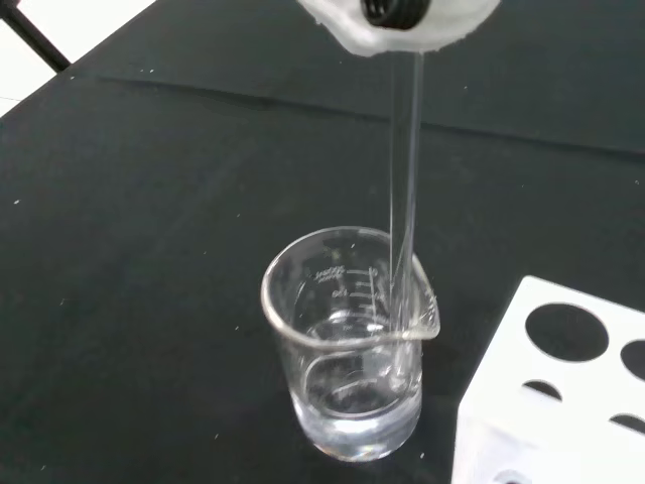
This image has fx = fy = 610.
- How far is point column 478, row 251 from where the picture was taken, in cm?
- 39.0 cm.
- How far is the spout from me, looking through this camera, in cm? Answer "none" if you can't see it.
- I'd say 24.5 cm.
